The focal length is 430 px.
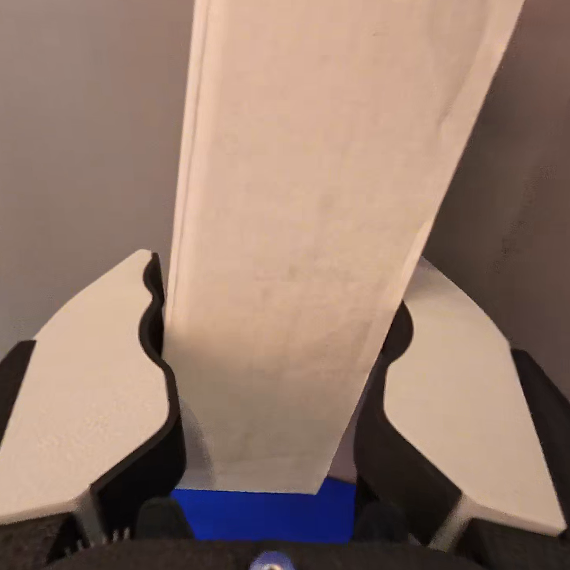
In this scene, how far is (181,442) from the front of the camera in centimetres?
7.7

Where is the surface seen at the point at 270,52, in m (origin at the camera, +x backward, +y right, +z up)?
(-0.072, -0.003, 0.039)

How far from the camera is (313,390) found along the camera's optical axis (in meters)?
0.108

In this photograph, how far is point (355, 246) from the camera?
9.0 centimetres

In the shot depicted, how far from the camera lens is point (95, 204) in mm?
230

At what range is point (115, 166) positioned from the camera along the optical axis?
217 millimetres

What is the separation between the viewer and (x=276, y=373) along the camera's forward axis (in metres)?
0.104

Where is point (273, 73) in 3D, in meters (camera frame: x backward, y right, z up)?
(-0.073, -0.002, 0.037)

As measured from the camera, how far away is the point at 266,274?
9.2 cm

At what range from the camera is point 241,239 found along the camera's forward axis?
88 mm

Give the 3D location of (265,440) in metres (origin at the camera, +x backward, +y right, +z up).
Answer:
(-0.114, -0.005, -0.041)

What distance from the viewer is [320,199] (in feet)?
0.279
